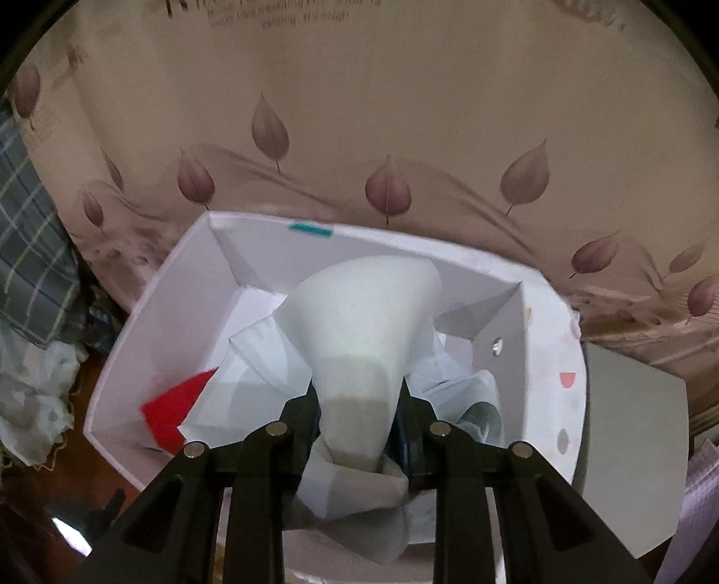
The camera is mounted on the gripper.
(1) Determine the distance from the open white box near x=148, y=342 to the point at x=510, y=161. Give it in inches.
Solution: 14.9 inches.
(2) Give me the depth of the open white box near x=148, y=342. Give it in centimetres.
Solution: 18.4 centimetres.
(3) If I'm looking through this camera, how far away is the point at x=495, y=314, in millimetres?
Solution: 244 millimetres.
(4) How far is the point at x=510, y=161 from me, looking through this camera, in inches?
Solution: 8.9 inches.
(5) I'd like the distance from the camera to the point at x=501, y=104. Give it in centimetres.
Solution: 17.5 centimetres.
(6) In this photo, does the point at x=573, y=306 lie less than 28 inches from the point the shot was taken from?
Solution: Yes.
